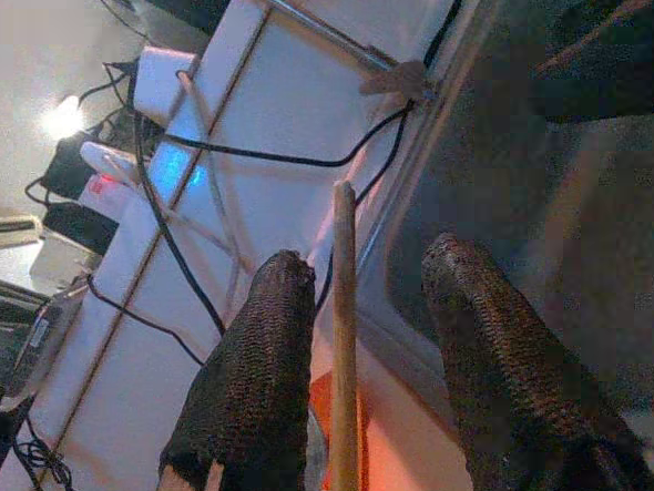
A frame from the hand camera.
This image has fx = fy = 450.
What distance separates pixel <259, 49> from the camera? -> 0.489 m
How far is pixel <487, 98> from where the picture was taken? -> 0.456 m
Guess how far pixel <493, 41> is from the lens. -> 0.451 m
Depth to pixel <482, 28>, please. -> 0.454 m
